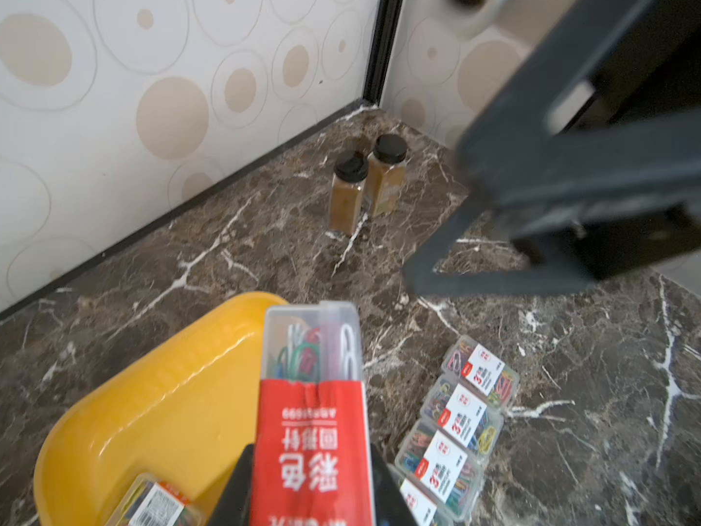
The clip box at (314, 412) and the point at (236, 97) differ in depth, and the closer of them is the clip box at (314, 412).
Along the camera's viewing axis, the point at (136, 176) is 0.42 m out.
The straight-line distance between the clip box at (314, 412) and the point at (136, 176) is 0.48 m.
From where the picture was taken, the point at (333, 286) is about 0.43 m away.
